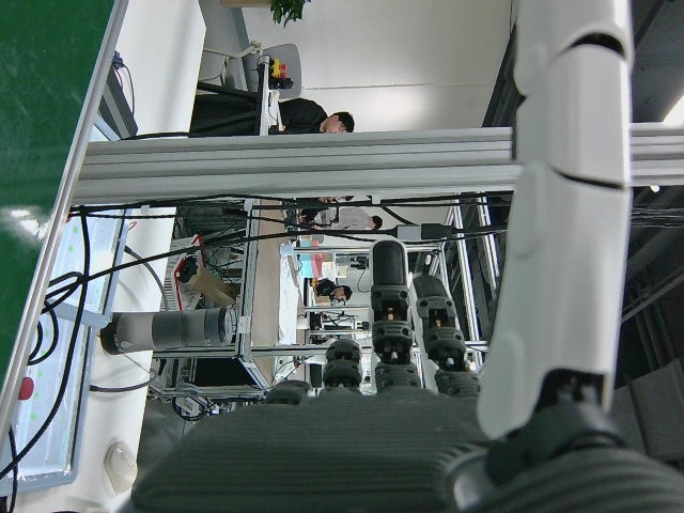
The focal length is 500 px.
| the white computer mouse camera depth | 92.6 cm |
